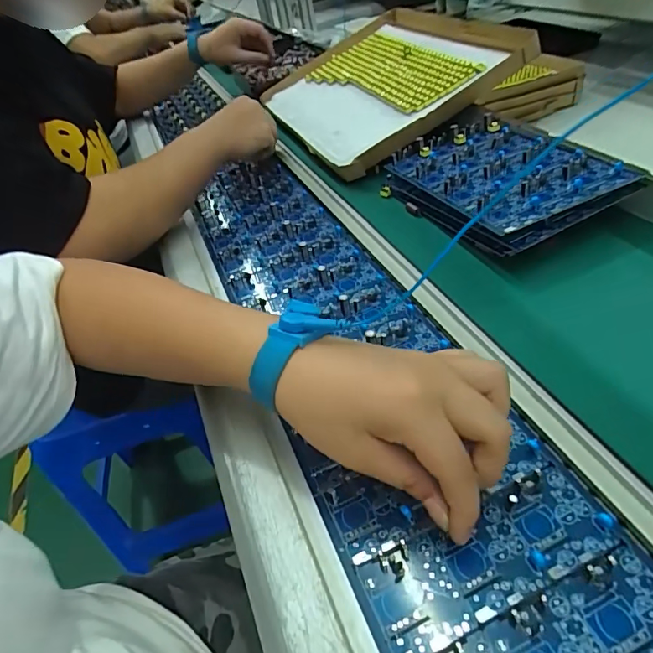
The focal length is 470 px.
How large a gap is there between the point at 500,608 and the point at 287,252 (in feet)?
1.164

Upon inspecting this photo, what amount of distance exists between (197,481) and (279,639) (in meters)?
1.069

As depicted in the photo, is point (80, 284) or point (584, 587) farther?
point (80, 284)

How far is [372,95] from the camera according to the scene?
0.635 meters

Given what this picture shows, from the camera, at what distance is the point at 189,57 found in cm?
83.0

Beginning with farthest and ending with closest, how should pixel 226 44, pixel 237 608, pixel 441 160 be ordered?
pixel 226 44, pixel 441 160, pixel 237 608

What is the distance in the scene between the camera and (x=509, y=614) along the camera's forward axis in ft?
0.749

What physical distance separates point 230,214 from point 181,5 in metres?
0.959

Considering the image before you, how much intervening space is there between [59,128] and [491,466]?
0.589 metres

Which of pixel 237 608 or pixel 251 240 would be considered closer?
pixel 237 608

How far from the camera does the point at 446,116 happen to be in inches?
21.07

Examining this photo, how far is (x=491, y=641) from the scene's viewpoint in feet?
0.729

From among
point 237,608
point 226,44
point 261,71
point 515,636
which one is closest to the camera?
point 515,636

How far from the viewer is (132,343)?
314 millimetres

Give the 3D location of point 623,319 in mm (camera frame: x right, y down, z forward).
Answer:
(221, -5, 349)

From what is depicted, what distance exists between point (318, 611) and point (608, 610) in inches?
5.36

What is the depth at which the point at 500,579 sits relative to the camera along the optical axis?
0.785 feet

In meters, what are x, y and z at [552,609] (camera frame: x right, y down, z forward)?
(0.107, 0.134, 0.226)

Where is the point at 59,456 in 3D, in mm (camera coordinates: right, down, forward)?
(-436, 212, 774)

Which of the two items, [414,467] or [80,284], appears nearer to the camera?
[414,467]

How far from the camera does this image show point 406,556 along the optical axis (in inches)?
10.08

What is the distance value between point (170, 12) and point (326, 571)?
139.5 cm

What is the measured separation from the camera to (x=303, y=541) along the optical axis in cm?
26.0
